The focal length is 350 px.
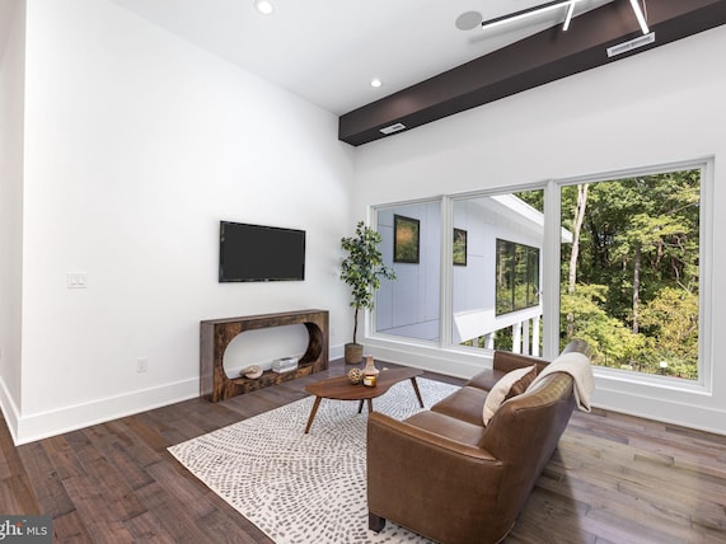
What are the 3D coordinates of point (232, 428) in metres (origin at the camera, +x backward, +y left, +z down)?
(-2.82, 1.04, 1.26)

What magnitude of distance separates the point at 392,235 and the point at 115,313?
11.6ft

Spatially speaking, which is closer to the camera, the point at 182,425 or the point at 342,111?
the point at 182,425

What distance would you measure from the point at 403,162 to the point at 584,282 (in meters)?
2.70

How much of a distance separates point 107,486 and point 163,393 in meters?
1.31

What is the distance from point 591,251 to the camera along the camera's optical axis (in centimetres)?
356

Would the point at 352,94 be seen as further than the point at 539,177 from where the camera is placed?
Yes

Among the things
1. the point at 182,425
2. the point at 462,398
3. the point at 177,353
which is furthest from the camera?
the point at 177,353

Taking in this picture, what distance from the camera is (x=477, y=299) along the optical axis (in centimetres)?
468

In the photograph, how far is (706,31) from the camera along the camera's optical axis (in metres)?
2.82

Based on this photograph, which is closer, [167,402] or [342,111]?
[167,402]

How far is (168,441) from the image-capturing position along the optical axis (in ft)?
8.57

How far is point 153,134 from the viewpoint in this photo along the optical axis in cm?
327

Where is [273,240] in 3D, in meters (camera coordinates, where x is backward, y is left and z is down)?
(-4.25, 1.07, -0.38)

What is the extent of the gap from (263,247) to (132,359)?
169cm

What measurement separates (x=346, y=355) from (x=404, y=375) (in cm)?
191

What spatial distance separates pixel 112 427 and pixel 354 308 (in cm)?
322

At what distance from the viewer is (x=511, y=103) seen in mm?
3846

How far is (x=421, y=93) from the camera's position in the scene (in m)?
4.17

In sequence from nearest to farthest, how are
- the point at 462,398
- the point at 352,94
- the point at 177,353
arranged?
the point at 462,398
the point at 177,353
the point at 352,94

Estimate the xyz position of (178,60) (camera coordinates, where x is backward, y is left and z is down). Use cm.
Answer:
(-345, 179, -206)

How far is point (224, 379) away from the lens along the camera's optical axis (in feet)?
11.3

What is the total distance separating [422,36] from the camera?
3340mm
